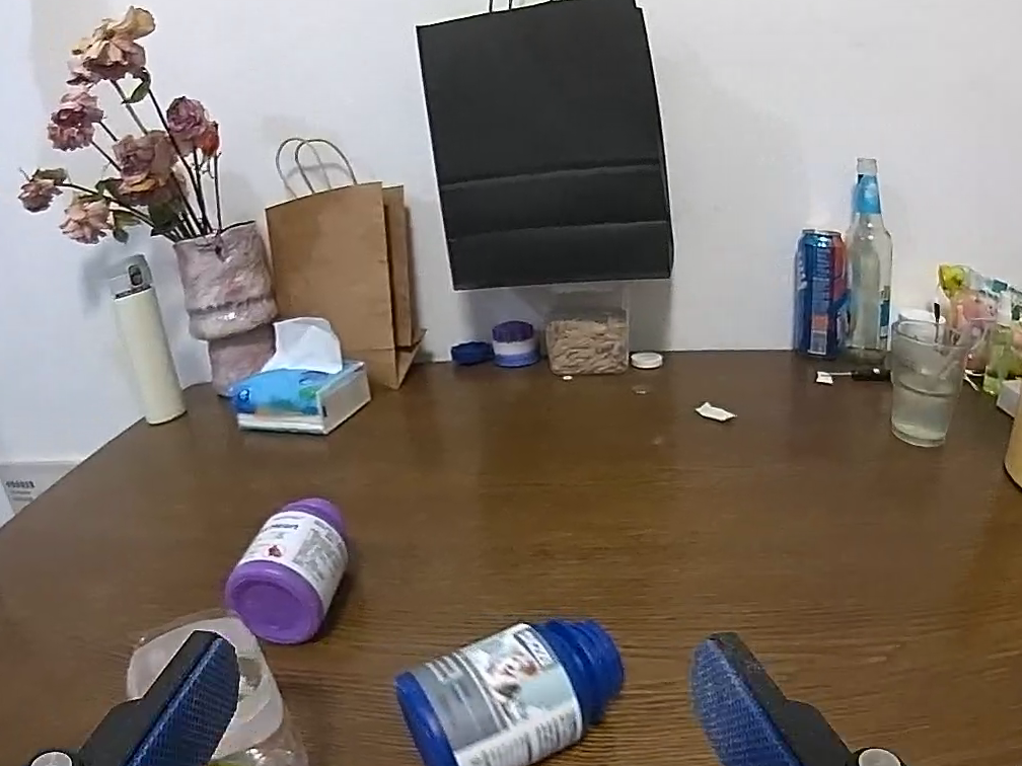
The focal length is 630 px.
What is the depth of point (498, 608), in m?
0.382
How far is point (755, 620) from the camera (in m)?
0.334
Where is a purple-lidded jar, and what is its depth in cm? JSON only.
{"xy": [290, 568], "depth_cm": 35.1}
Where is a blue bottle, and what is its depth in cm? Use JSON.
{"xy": [509, 706], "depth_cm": 24.6}
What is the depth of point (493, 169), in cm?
62.6
